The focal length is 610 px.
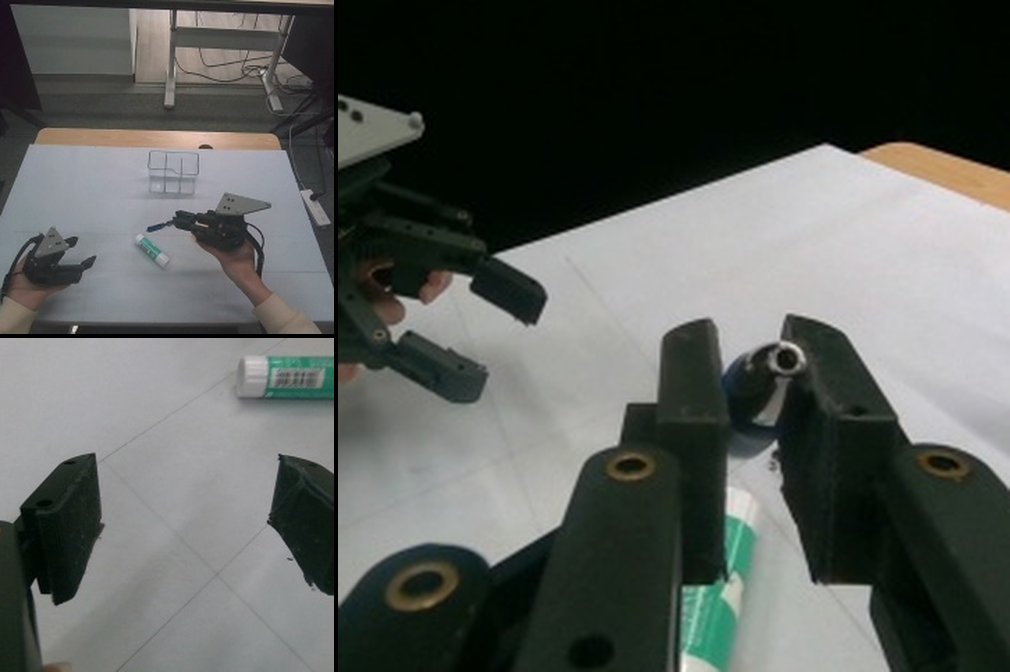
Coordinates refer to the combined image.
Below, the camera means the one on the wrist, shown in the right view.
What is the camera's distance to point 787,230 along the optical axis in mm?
475

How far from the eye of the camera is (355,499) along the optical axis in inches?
12.45

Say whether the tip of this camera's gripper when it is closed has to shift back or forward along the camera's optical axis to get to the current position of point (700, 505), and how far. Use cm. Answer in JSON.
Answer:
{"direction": "back", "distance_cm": 3.7}

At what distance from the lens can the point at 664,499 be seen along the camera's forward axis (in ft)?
0.21

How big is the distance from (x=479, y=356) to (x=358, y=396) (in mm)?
76

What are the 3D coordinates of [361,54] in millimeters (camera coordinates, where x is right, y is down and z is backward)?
(-432, -390, -853)

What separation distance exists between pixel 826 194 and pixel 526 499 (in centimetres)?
36.0

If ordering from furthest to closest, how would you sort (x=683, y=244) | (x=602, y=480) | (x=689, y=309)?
(x=683, y=244) → (x=689, y=309) → (x=602, y=480)

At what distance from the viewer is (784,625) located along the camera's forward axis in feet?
0.73

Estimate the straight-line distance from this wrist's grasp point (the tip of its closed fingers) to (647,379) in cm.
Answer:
24.8

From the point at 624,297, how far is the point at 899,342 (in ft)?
0.62

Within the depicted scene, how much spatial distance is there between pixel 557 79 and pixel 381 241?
2.565 ft

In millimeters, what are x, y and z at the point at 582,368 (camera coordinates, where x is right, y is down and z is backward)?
(-55, 20, -376)

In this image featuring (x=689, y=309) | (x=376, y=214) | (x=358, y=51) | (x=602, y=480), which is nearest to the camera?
(x=602, y=480)

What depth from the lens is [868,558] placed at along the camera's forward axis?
7.8 centimetres

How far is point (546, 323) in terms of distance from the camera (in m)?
0.42

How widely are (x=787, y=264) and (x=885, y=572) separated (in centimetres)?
37.2

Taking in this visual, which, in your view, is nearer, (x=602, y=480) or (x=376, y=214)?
(x=602, y=480)

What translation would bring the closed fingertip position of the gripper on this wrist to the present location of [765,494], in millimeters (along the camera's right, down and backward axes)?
(29, 65, -162)

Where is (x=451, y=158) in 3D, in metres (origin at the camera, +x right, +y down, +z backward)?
(-0.350, -0.280, -0.968)

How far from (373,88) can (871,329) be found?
834 mm

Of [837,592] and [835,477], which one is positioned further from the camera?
[837,592]

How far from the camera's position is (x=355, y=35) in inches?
33.11

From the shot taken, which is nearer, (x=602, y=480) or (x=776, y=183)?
(x=602, y=480)

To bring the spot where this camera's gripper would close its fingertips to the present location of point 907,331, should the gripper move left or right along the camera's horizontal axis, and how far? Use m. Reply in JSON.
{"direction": "right", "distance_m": 0.124}

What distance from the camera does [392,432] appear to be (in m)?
0.35

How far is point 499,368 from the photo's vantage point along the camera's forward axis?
390 mm
